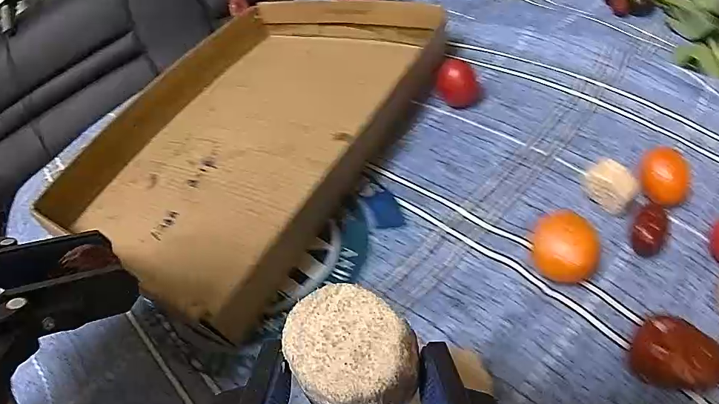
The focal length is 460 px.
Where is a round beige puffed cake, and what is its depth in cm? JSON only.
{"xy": [351, 356], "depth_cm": 10.4}
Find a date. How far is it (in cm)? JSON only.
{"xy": [84, 257], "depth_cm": 16.1}
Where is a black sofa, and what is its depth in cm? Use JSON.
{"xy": [103, 37], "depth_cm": 99.3}
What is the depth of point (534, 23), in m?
0.368
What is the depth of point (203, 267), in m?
0.253
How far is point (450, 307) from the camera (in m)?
0.207
